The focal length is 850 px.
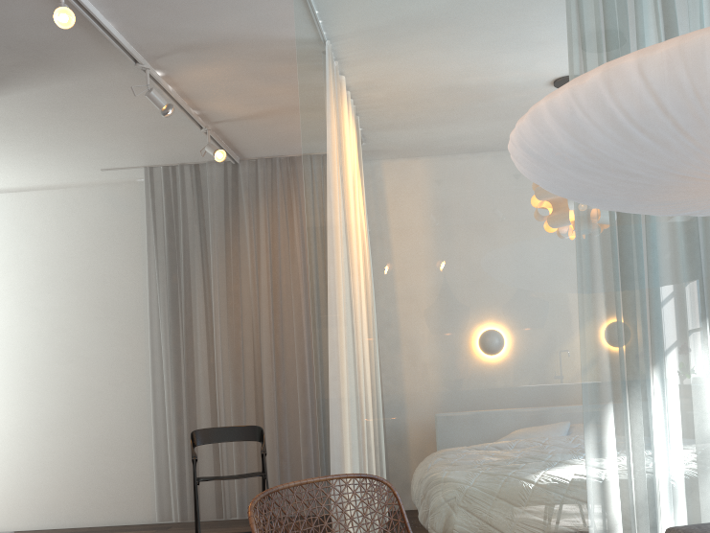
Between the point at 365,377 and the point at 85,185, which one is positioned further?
the point at 85,185

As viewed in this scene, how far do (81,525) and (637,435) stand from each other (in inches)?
199

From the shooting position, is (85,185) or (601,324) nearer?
(601,324)

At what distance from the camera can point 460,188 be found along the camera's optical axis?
347cm

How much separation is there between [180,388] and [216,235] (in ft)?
3.93

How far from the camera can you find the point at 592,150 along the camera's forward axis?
201cm

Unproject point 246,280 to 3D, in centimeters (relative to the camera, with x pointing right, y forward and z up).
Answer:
(-82, 657, -11)

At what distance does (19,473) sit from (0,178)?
7.69ft

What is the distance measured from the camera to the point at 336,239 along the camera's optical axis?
138 inches

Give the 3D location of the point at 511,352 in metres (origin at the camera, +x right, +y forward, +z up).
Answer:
(0.63, 3.35, -0.34)

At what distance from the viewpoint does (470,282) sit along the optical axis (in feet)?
11.2

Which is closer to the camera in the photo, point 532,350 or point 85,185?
point 532,350

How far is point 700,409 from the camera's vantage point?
10.6 ft

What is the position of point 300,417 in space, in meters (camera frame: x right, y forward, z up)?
(-0.41, 6.34, -1.13)

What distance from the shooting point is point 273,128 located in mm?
5973

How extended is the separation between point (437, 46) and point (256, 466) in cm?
388

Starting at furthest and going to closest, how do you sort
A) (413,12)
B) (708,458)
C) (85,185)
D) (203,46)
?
(85,185) > (203,46) > (413,12) > (708,458)

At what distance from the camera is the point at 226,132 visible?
237 inches

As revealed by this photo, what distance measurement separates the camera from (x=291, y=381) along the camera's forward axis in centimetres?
645

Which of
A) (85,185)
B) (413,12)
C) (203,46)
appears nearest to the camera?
(413,12)

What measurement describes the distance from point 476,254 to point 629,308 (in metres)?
0.64

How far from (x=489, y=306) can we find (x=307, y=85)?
46.3 inches

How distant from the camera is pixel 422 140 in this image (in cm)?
351
